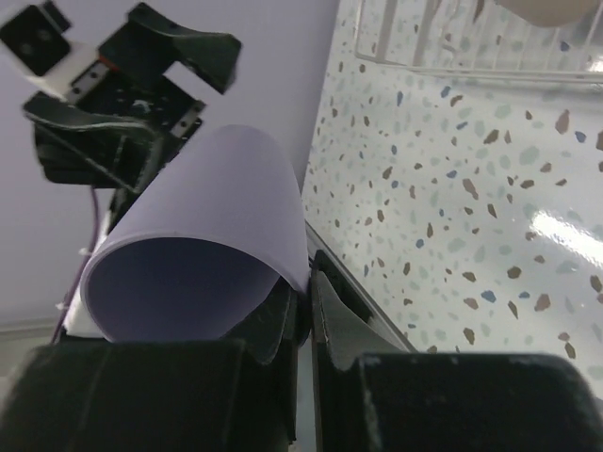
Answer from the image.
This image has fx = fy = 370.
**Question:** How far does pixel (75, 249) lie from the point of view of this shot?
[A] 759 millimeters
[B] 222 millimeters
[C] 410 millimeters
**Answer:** [A] 759 millimeters

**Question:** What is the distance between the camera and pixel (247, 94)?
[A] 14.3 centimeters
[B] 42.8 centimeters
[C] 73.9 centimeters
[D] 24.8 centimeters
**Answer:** [C] 73.9 centimeters

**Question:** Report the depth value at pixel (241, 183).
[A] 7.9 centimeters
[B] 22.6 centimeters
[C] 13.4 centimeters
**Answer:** [C] 13.4 centimeters

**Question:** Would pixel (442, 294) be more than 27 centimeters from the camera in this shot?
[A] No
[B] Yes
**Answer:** [B] Yes

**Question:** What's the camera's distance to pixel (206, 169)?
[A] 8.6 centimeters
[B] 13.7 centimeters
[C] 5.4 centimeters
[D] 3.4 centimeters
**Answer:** [B] 13.7 centimeters

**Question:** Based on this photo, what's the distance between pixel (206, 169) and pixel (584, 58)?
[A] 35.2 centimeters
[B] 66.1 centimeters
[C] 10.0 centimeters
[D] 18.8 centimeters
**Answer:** [A] 35.2 centimeters

